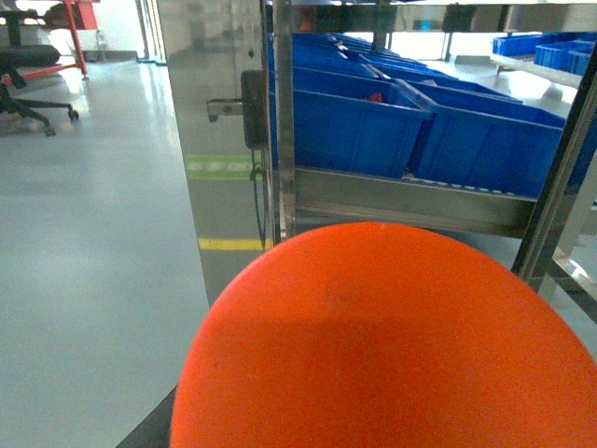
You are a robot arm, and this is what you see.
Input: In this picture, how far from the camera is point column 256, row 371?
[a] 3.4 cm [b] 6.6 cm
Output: b
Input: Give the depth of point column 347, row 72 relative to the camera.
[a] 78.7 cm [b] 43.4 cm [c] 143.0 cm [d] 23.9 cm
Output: c
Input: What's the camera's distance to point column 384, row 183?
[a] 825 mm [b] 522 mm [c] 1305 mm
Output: a
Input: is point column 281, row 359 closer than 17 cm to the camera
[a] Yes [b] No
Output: a
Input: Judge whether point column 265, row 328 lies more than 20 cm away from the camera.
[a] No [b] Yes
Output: a
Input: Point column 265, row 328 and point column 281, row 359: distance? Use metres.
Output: 0.007 m
